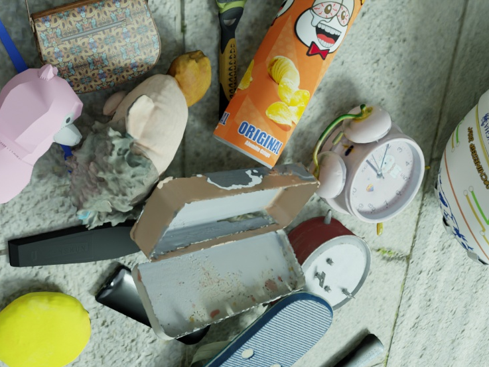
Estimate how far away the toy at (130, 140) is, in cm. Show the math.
Edge pixels: (196, 50), (83, 224)
True span ≈ 17.1 cm
Span in pixels = √((196 − 83)² + (224 − 50)²) = 207 px
Focal length ≈ 610 px
Depth = focal length × true span ÷ span in pixels = 610 × 17.1 ÷ 207 = 50.4 cm
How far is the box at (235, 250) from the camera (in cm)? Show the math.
Edge pixels: (132, 272), (304, 273)
True span ≈ 16.0 cm
Span in pixels = √((304 − 132)² + (273 − 272)²) = 172 px
Depth = focal length × true span ÷ span in pixels = 610 × 16.0 ÷ 172 = 56.7 cm
